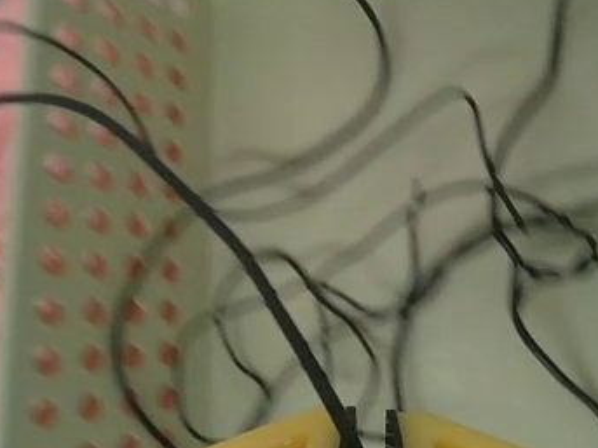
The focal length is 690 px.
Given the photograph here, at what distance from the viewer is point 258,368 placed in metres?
0.251

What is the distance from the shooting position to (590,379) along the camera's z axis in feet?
0.615

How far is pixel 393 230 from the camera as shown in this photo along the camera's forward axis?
227mm

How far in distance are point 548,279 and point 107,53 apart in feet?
0.545

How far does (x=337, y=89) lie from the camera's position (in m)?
0.247

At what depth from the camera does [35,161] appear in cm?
21.9

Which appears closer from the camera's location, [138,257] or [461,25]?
[461,25]

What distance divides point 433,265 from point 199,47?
0.436 ft

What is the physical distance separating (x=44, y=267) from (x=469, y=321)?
0.430ft

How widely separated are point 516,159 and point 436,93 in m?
0.037

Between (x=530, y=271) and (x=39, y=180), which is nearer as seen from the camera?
(x=530, y=271)

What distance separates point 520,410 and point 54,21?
19.0cm

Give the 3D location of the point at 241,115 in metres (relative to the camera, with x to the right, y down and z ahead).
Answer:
(-0.022, -0.042, 0.270)

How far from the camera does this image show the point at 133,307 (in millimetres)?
243

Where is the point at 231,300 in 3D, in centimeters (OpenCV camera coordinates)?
(-2.5, 2.8, 26.1)

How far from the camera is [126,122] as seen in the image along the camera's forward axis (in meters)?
0.248

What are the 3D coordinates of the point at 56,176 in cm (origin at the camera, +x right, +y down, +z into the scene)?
(-7.6, -1.5, 22.5)

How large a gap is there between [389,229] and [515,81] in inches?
2.48

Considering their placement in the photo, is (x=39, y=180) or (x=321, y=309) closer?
(x=39, y=180)

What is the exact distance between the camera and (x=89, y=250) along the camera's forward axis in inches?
9.15

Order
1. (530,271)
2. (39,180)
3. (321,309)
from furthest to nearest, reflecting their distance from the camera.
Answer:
(321,309)
(39,180)
(530,271)

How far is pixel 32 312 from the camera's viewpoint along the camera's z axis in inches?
8.44

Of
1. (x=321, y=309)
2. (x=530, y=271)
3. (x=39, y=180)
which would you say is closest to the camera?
(x=530, y=271)
